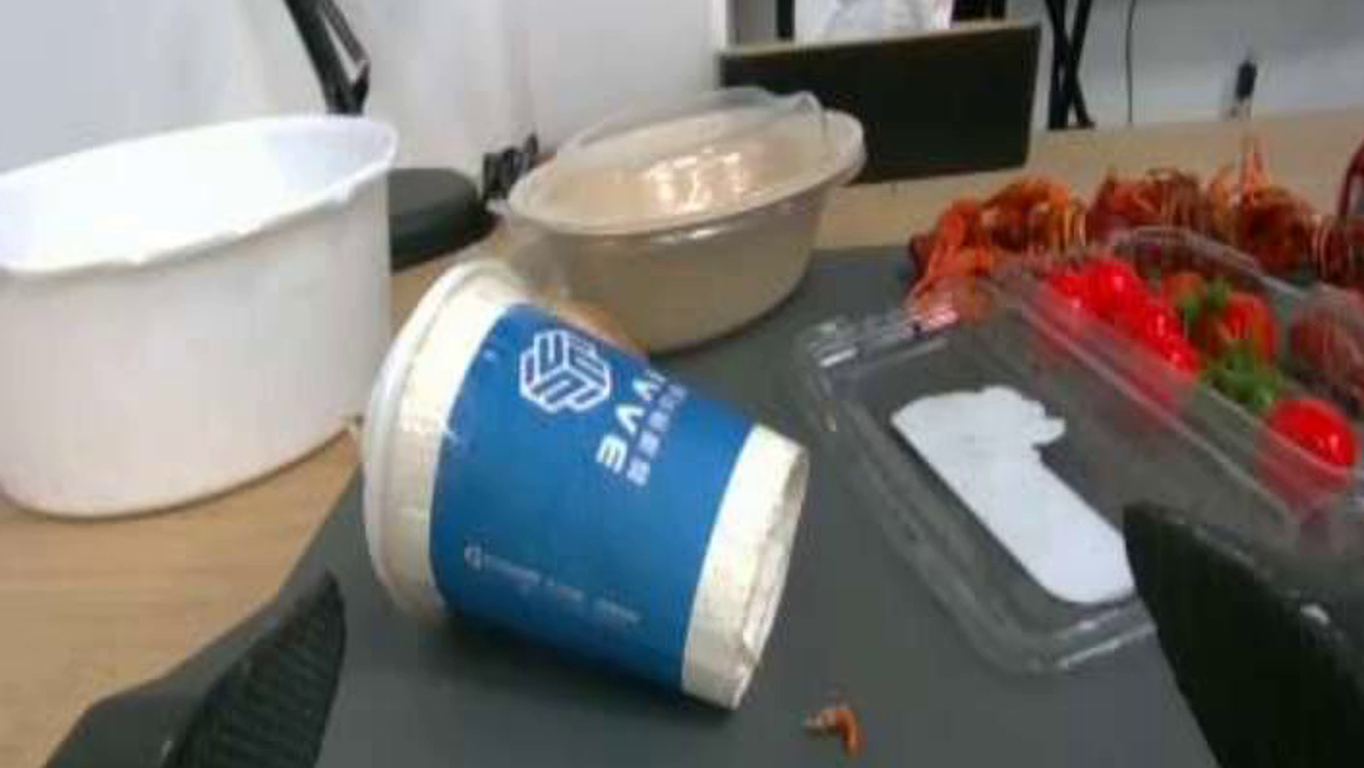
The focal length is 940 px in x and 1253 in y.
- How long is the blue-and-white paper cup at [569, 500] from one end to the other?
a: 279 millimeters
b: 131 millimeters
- b
